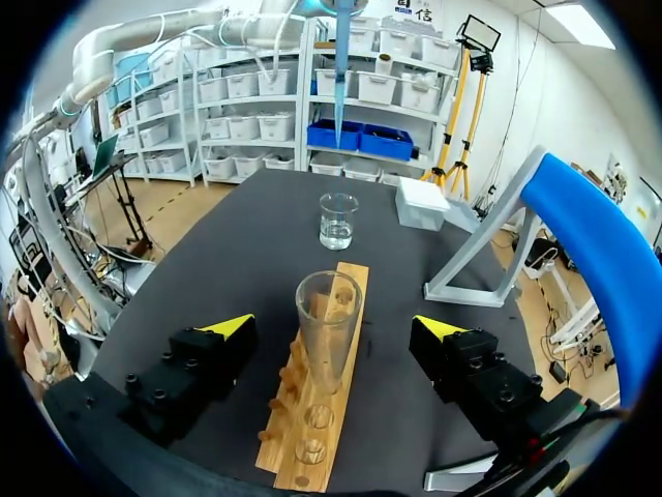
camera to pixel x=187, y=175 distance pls Pixel x=187, y=175 sits about 2.112 metres away.
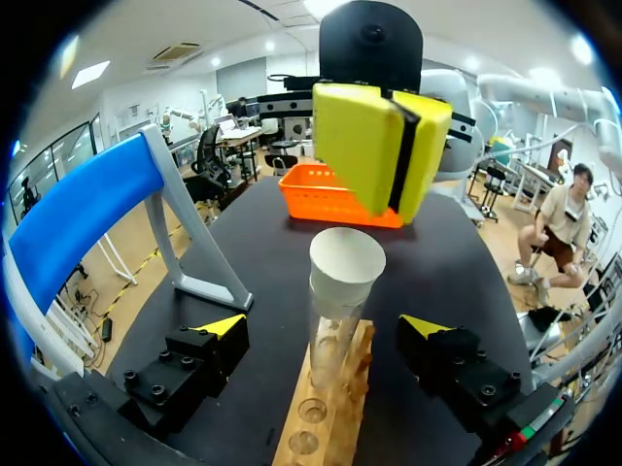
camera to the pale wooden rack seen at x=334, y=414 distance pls The pale wooden rack seen at x=334, y=414 sits about 0.160 metres away.
